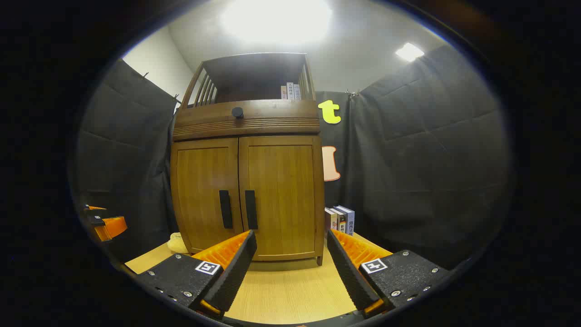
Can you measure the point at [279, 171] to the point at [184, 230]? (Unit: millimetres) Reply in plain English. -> 454 mm
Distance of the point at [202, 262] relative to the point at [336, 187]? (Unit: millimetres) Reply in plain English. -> Around 1210 mm, point to point.
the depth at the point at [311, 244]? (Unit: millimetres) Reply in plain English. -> Close to 468 mm.
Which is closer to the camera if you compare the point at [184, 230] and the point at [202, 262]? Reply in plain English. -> The point at [202, 262] is closer.
